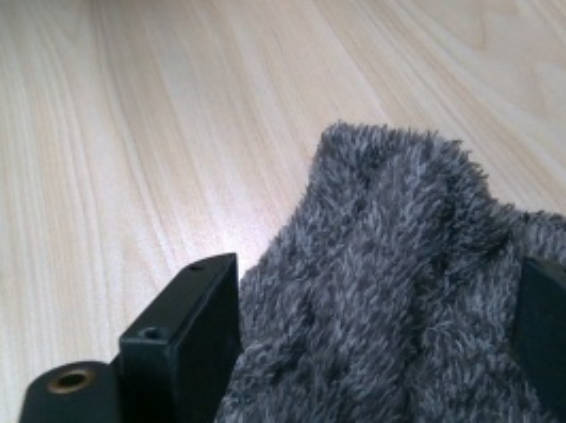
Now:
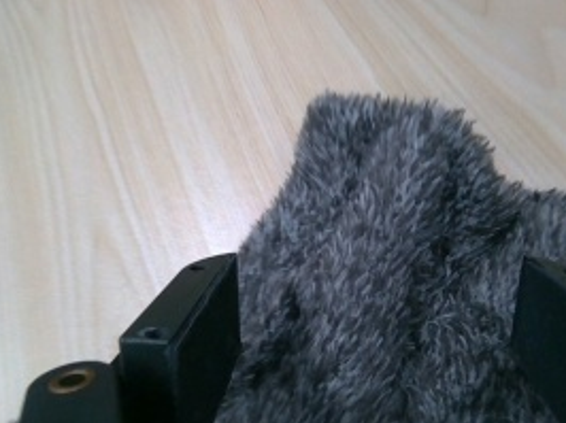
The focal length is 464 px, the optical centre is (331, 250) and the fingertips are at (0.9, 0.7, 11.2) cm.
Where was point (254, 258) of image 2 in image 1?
[272, 270]
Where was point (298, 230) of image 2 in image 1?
[312, 245]
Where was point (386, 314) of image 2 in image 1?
[391, 321]
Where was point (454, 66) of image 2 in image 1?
[454, 97]
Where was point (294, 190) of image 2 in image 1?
[309, 209]
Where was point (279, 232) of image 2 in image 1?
[295, 247]
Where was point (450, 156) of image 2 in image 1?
[448, 181]
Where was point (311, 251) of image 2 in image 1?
[324, 264]
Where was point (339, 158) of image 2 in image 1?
[350, 181]
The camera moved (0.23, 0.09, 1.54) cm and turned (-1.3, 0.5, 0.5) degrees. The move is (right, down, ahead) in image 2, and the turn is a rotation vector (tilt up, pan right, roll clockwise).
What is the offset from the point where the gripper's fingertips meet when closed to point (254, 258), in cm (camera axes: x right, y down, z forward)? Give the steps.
In image 1: (272, 270)
Lens distortion: small
Without the rotation = (272, 270) rotated by (1.3, -0.5, -0.5) degrees = (268, 260)
Disparity in x = 268 - 254 = 14 px
Pixels from centre = 268 - 331 = -63 px
Depth = (focal length * move right - pixels from centre * move ahead) / disparity = (464 * 0.23 - (-63) * 1.54) / 14 = (106.72 - (-97.02)) / 14 = 203.74 / 14 = 14.6 cm
Right of the camera = (x - centre x) * depth / focal length = (254 - 331) * 14.6 / 464 = -2.4 cm
Down from the camera = (y - centre y) * depth / focal length = (258 - 250) * 14.6 / 464 = 0.3 cm
Offset = (right, down, depth) - fingertips = (-2.4, 0.3, 14.6) - (0.9, 0.7, 11.2) = (-3.3, -0.4, 3.4) cm
If I closed now, would that point be between the fingertips? no
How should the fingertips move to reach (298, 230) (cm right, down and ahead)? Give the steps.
In image 1: (312, 245)
Lens distortion: small
Without the rotation = (312, 245) rotated by (1.3, -0.5, -0.5) degrees = (308, 235)
Disparity in x = 308 - 298 = 10 px
Pixels from centre = 308 - 331 = -23 px
Depth = (focal length * move right - pixels from centre * move ahead) / disparity = (464 * 0.23 - (-23) * 1.54) / 10 = (106.72 - (-35.42)) / 10 = 142.14 / 10 = 14.2 cm
Right of the camera = (x - centre x) * depth / focal length = (298 - 331) * 14.2 / 464 = -1.0 cm
Down from the camera = (y - centre y) * depth / focal length = (230 - 250) * 14.2 / 464 = -0.6 cm
Offset = (right, down, depth) - fingertips = (-1.0, -0.6, 14.2) - (0.9, 0.7, 11.2) = (-1.9, -1.3, 3.0) cm
If I closed now, would that point be between the fingertips? no
